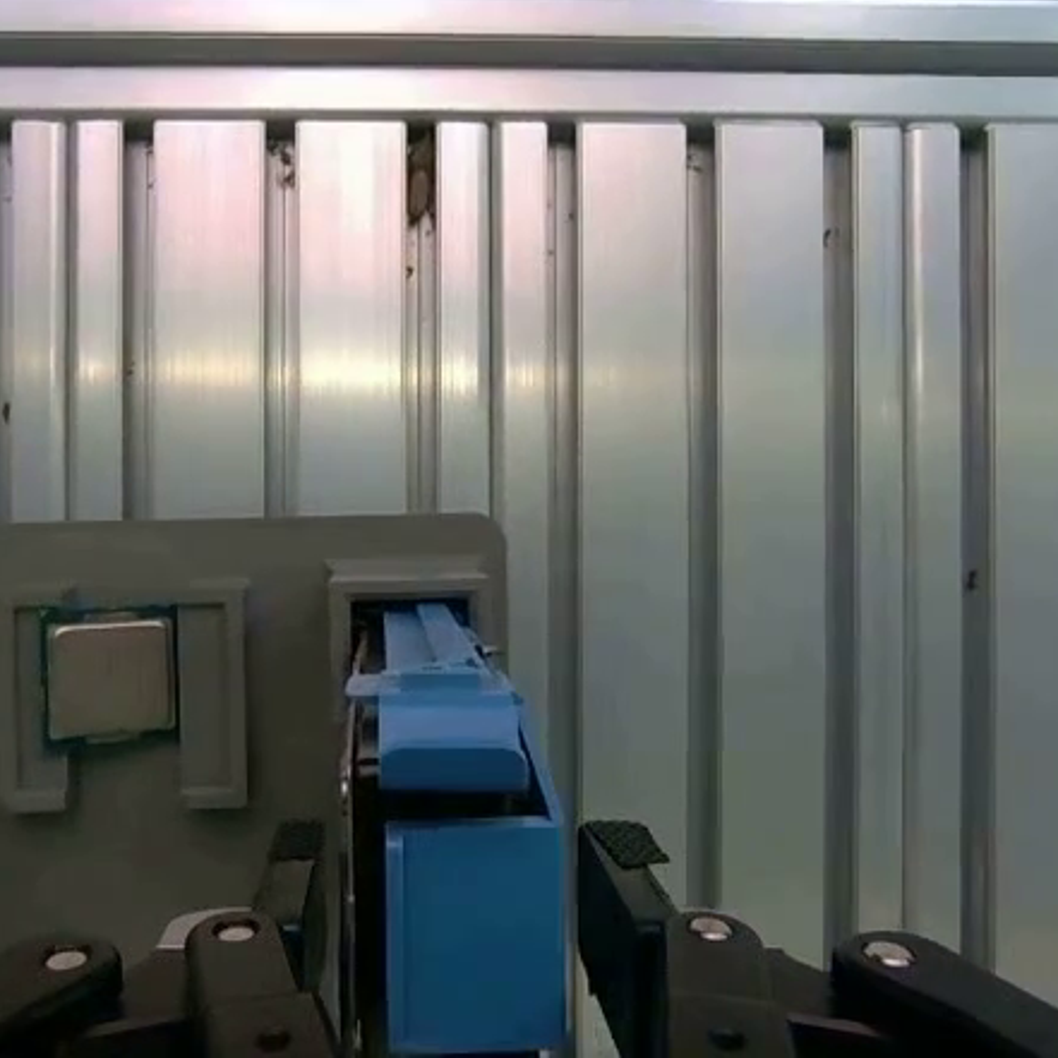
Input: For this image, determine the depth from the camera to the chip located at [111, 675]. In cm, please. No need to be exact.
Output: Roughly 25 centimetres from the viewpoint.
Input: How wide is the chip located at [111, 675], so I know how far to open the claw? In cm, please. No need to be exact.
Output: Just about 3 centimetres.
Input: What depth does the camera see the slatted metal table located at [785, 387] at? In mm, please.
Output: Around 272 millimetres.
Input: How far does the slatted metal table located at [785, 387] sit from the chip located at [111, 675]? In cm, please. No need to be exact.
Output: Somewhere around 20 centimetres.
